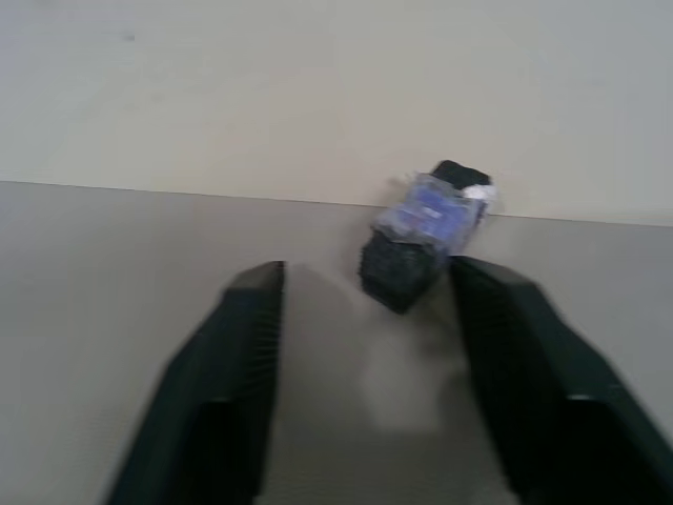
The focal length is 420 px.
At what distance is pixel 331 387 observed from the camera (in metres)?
0.090

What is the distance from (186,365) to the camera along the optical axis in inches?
2.62

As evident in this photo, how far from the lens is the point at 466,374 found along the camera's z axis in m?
0.090

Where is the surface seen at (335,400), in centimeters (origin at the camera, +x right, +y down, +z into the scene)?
(0.1, 3.1, 8.8)

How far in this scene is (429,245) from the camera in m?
0.095

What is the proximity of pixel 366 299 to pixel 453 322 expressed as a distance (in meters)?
0.022

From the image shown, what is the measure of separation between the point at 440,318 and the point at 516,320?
0.030 metres

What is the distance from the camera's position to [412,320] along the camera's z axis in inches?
3.97

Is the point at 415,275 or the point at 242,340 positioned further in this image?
the point at 415,275

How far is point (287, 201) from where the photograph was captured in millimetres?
128

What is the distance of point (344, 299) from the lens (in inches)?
4.15

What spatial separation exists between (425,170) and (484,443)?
0.075 m

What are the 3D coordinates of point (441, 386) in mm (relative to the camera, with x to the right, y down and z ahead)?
(24, 29, 89)

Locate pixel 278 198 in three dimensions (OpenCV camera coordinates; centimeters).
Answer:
(-1.6, -1.7, 12.9)

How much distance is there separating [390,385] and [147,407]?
4.9 cm

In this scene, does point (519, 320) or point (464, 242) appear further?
point (464, 242)

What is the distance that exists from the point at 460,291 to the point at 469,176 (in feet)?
0.101

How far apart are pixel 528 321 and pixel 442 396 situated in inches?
1.10

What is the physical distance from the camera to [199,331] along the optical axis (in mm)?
70

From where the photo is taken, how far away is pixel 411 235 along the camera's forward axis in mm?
96

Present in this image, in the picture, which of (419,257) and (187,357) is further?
(419,257)
